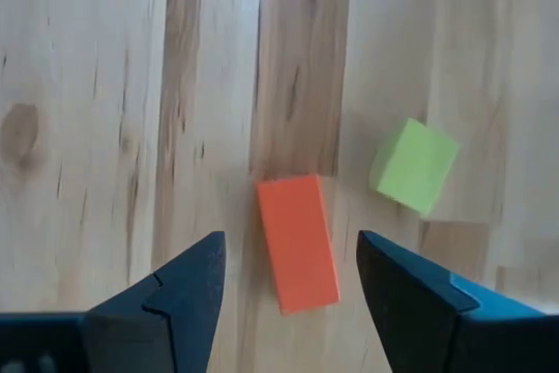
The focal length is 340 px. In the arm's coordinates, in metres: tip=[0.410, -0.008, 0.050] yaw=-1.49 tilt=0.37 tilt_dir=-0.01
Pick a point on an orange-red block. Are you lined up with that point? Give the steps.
Orange-red block: pixel (292, 208)
Going straight down, the gripper lands at: (284, 230)
Offset right in the picture ≈ 0.004 m
Offset up in the picture ≈ 0.010 m
Picture right, in the arm's axes = (cos(yaw), sin(yaw)) = (cos(-1.49), sin(-1.49)) = (0.081, -0.997)
Picture up, in the arm's axes = (-sin(yaw), cos(yaw)) = (0.997, 0.081)
Move = offset right × picture right + offset up × picture up = 0.004 × (0.081, -0.997) + 0.010 × (0.997, 0.081) = (0.010, -0.003) m
Target = tip + move = (0.410, -0.008) + (0.010, -0.003) = (0.420, -0.011) m
Length of the move = √(0.010² + (-0.003)²) = 0.010 m
Lined up (within 0.02 m)? 0.010 < 0.02, so yes
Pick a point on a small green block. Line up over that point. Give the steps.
Small green block: pixel (416, 154)
Going straight down, the gripper lands at: (284, 230)
Offset right in the picture ≈ 0.059 m
Offset up in the picture ≈ 0.033 m
Picture right, in the arm's axes = (cos(yaw), sin(yaw)) = (cos(-1.49), sin(-1.49)) = (0.081, -0.997)
Picture up, in the arm's axes = (-sin(yaw), cos(yaw)) = (0.997, 0.081)
Move = offset right × picture right + offset up × picture up = 0.059 × (0.081, -0.997) + 0.033 × (0.997, 0.081) = (0.038, -0.056) m
Target = tip + move = (0.410, -0.008) + (0.038, -0.056) = (0.448, -0.064) m
Length of the move = √(0.038² + (-0.056)²) = 0.068 m
Already lined up (within 0.02 m)? 0.068 ≥ 0.02, so no
